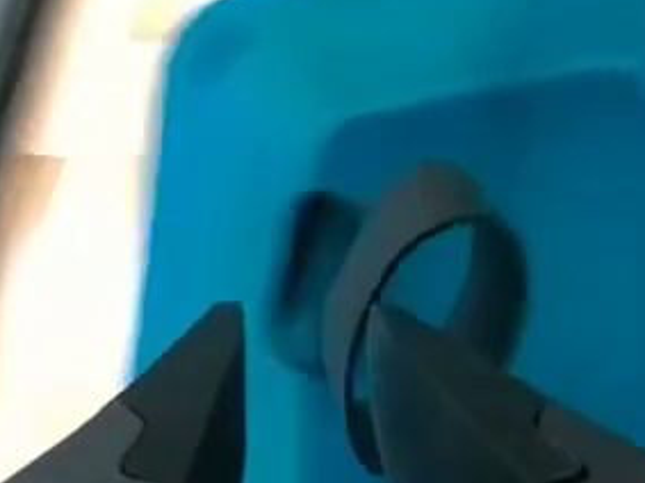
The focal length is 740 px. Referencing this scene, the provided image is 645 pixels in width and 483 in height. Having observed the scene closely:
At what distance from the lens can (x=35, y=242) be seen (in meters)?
0.310

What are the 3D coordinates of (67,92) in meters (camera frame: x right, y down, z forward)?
(-0.118, -0.069, 0.327)

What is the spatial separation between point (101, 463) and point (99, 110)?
275 mm

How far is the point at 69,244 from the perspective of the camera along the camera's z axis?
0.300 metres

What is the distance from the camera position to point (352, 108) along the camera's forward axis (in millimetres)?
240

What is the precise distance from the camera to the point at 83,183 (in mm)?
306

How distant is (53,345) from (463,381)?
0.242 m

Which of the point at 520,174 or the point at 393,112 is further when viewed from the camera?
the point at 393,112

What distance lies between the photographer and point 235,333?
94mm

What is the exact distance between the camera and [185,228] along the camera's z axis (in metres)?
0.196

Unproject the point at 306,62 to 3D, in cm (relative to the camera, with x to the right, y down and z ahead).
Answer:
(-0.5, -5.3, 21.8)

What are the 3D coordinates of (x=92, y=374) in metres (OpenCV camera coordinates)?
(-0.088, 0.051, 0.275)

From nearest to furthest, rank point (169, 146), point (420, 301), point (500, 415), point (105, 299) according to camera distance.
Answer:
1. point (500, 415)
2. point (169, 146)
3. point (420, 301)
4. point (105, 299)

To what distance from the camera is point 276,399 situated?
21.7 centimetres

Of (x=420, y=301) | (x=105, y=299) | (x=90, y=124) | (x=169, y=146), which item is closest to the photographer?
(x=169, y=146)

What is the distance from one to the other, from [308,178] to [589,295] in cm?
9.1

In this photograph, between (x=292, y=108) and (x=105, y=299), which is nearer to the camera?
(x=292, y=108)

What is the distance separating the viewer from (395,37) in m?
0.204

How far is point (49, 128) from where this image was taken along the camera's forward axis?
12.84 inches

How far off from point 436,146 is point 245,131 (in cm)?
5.8

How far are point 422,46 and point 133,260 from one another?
138mm

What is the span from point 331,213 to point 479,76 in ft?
0.192
